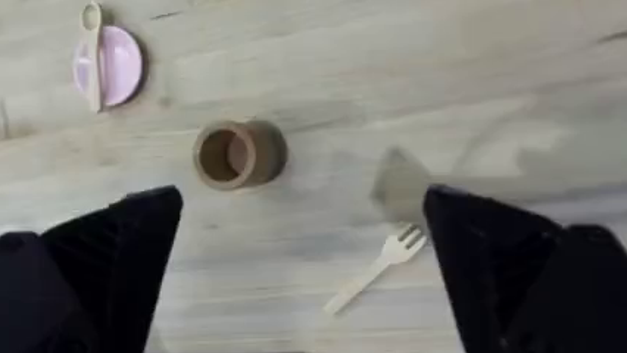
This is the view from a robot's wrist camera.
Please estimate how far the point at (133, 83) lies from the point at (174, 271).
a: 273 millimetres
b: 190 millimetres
b

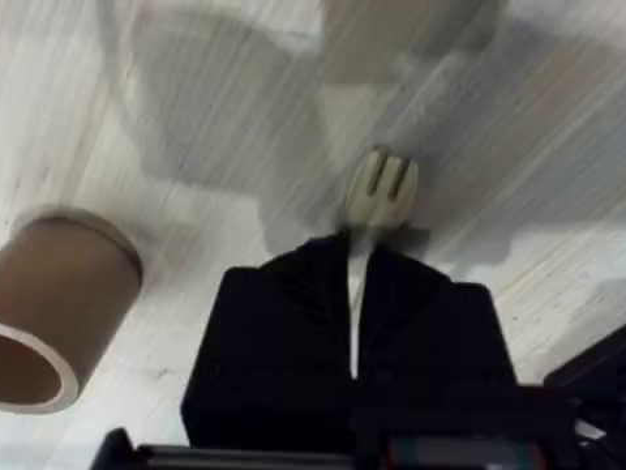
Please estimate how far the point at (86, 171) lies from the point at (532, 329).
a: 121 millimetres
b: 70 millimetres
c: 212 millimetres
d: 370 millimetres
c

